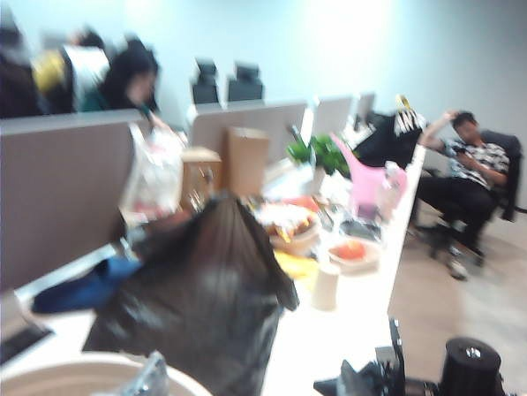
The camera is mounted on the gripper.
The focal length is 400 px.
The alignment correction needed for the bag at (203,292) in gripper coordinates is 3.8 inches to the left and 9.3 inches down.
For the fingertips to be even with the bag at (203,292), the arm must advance 12.2 inches.
